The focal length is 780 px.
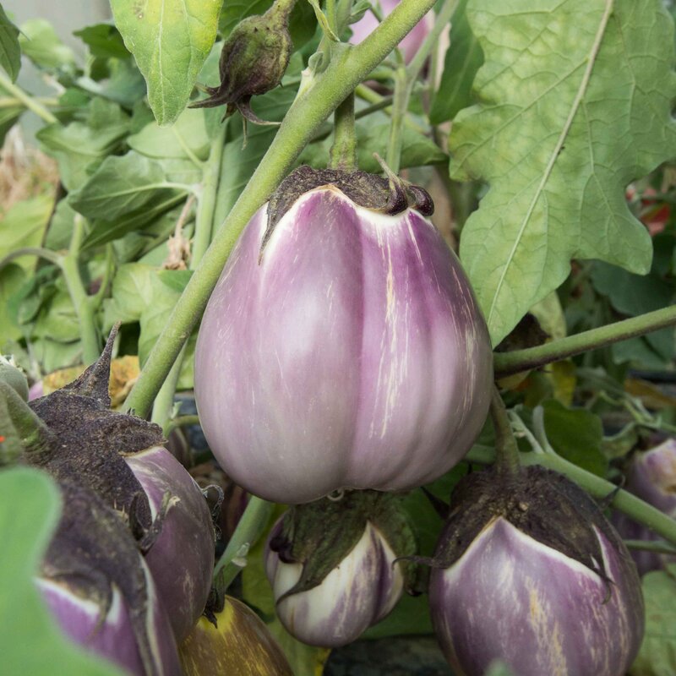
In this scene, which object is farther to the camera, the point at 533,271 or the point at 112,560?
the point at 533,271

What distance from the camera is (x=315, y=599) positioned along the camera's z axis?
1.38ft

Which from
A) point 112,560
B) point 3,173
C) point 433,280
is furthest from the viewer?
point 3,173

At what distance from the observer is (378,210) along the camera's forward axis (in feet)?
1.01

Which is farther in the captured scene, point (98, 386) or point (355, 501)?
point (355, 501)

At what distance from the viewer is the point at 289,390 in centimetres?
29

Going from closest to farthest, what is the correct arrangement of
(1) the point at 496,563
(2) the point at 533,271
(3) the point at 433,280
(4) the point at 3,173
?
(3) the point at 433,280, (1) the point at 496,563, (2) the point at 533,271, (4) the point at 3,173

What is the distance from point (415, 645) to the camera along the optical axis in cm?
60

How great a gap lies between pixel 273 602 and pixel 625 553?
0.26 metres

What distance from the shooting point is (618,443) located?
74cm

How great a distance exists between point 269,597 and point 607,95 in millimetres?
410

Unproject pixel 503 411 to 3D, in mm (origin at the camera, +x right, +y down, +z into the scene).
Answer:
(92, 41, 435)

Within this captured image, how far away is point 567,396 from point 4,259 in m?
0.57

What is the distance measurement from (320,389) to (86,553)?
0.34ft

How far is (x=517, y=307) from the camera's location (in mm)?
427

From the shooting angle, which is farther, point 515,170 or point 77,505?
point 515,170

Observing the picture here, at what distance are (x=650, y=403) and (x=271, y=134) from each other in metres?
0.69

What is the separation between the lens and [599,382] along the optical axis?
0.83m

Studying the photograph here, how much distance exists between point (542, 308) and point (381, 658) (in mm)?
307

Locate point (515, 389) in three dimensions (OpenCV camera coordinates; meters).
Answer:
(0.15, 0.04, 0.66)

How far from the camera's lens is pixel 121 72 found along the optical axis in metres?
0.80

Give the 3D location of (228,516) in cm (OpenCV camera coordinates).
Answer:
(-9, 14, 63)

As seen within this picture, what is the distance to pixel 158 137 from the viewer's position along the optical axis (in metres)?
0.65
